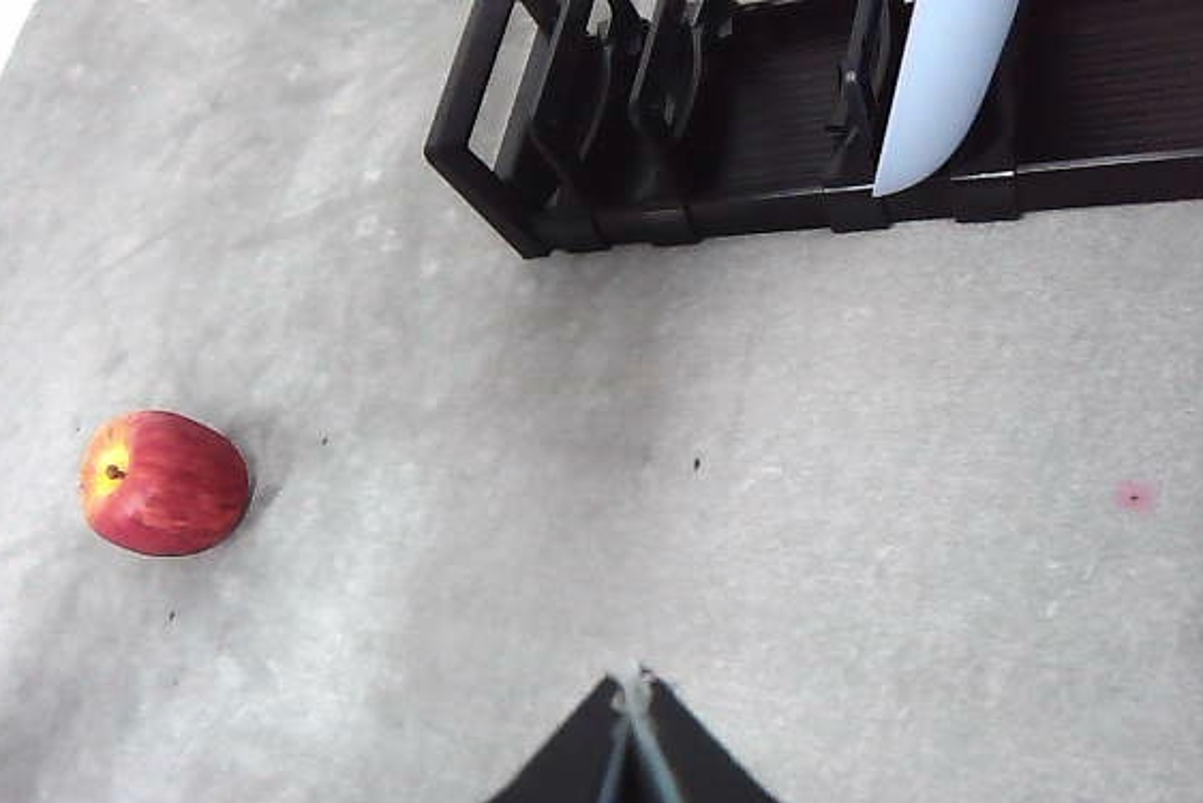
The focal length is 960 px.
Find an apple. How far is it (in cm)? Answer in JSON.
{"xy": [165, 485], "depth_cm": 46.2}
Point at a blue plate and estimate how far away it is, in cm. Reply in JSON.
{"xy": [945, 88], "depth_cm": 27.4}
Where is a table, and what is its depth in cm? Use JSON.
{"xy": [797, 557], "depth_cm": 36.1}
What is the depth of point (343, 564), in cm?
46.3
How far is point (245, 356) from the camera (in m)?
0.552
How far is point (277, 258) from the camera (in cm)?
56.9
